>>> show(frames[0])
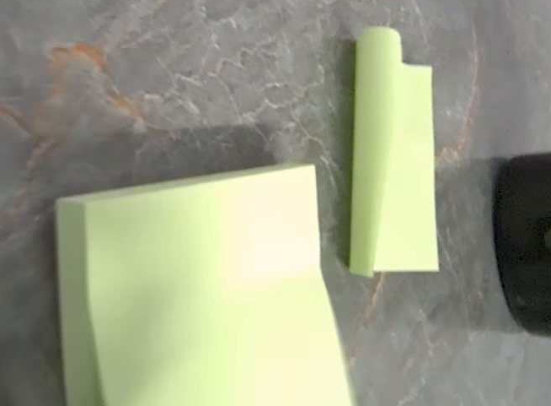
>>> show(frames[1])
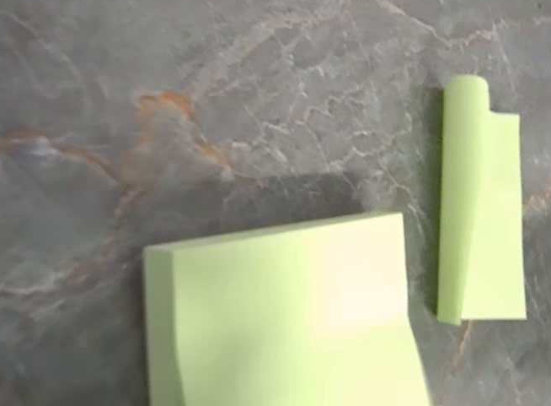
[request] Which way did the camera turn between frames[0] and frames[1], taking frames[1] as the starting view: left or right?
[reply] Right.
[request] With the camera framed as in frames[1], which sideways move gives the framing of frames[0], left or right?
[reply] Right.
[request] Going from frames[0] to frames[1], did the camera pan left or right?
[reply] Left.
